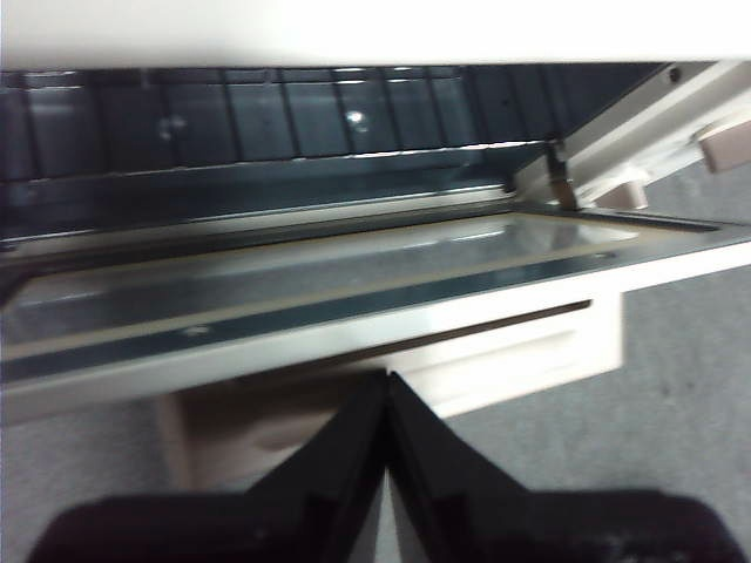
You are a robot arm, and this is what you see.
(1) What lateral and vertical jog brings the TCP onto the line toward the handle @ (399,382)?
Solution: 2 millimeters right; 6 millimeters up
